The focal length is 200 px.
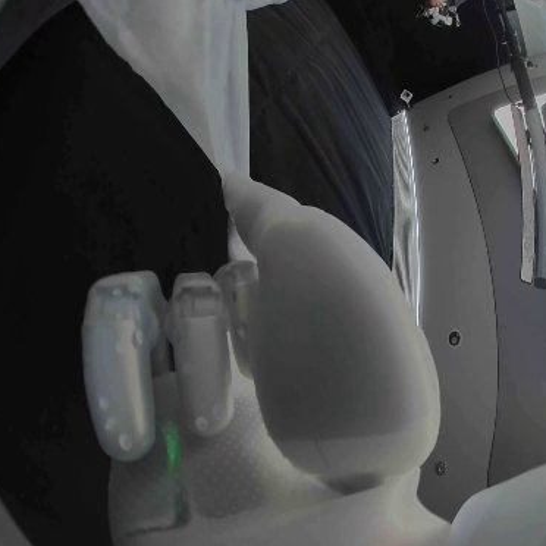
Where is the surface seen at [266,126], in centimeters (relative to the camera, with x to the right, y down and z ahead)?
(-2.8, -44.4, 66.9)

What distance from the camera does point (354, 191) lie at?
1096 millimetres

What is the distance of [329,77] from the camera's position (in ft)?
3.404

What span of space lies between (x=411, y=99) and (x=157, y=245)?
3111mm

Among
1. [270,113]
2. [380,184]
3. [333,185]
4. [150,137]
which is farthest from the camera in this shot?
[380,184]

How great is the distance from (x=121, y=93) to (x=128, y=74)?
0.058 meters

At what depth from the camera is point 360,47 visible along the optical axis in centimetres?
157.8

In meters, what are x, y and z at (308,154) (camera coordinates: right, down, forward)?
(0.164, -0.432, 0.828)

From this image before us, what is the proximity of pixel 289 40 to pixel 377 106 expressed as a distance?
1.515 meters

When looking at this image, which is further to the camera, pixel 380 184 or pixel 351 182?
pixel 380 184

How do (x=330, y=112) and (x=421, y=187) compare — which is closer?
(x=330, y=112)

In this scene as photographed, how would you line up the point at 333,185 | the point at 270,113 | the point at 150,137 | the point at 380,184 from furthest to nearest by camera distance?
the point at 380,184 > the point at 333,185 > the point at 270,113 > the point at 150,137

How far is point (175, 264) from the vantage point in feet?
1.450

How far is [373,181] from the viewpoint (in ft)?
4.342

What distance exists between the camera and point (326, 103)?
973 millimetres

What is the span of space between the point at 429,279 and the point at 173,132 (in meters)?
1.675

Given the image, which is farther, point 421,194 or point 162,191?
point 421,194

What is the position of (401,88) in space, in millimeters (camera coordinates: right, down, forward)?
(1676, -1901, 1783)

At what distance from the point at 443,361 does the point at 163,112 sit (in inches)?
66.46

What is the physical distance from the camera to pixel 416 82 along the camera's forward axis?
64.81 inches

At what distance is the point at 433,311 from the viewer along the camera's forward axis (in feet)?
3.642

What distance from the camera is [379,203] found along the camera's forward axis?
136.4cm

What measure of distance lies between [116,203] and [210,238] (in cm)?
24.7
